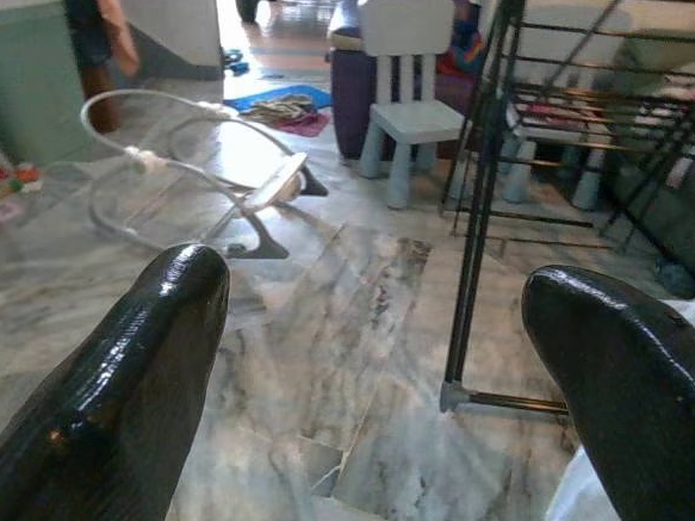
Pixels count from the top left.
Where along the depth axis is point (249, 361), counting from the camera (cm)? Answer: 103.6
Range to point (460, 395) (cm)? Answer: 93.2
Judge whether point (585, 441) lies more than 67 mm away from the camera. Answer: Yes.
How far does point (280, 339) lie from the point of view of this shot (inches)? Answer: 43.0
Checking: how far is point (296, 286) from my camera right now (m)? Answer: 1.235
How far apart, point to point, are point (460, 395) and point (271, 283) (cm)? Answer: 55.2
